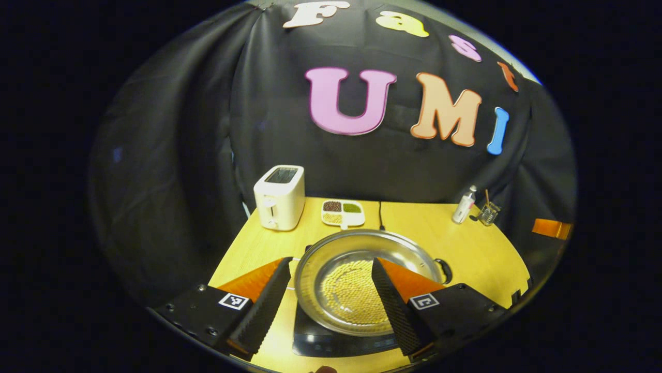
Which is the closer of the two, the spot at (445, 244) or the spot at (412, 176)?
The spot at (445, 244).
Between the spot at (252, 268) and the spot at (338, 70), which is nearer the lens?
The spot at (252, 268).
How far back from the lens is the spot at (376, 276) in centimeters? No need to be exact. Don't use digits.
Thirteen centimetres.
How distant is the spot at (445, 244) from the spot at (420, 279) in centimeters? No need to be exact. Don't use digits.
Fifty centimetres.
Find the distance between the spot at (420, 279) and the camera. Measure in centimeters. No need to be exact. Don't use digits.
Nine centimetres.
What's the distance between the spot at (290, 153) and the spot at (338, 70) in centimeters? No need to be exact. Don't use digits.
Forty centimetres.
